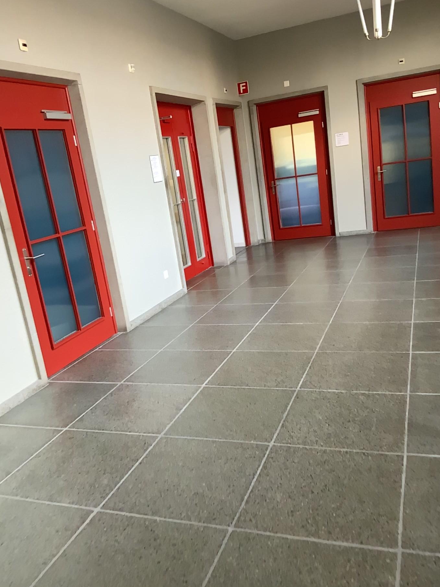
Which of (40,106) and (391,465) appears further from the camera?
(40,106)

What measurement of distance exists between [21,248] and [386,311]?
10.4 feet

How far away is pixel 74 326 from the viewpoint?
4.78 m

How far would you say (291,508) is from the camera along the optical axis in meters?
2.30

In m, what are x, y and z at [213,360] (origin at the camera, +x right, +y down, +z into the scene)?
(-0.05, 0.54, 4.18)

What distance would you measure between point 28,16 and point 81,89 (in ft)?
2.39

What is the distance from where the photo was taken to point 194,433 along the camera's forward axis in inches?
121

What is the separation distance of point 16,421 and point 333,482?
2225 millimetres

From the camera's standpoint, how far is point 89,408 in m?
3.59

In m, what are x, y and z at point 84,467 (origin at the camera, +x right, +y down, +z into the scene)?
(-0.75, 0.96, 2.87)

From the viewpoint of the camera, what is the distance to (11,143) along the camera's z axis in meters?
3.97

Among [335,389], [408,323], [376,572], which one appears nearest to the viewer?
[376,572]

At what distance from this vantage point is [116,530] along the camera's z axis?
232 cm

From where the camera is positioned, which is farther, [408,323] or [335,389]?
[408,323]

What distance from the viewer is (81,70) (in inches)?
186

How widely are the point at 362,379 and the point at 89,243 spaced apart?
2860 mm

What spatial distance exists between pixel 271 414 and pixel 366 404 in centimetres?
58

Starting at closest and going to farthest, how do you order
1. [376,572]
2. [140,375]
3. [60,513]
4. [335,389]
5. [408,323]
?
[376,572] → [60,513] → [335,389] → [140,375] → [408,323]

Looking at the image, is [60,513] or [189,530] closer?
[189,530]

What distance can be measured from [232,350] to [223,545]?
7.39 ft

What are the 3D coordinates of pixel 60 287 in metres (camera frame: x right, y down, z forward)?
(-1.41, -0.06, 4.58)

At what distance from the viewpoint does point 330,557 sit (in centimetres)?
201

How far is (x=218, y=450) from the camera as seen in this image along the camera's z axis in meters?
2.86
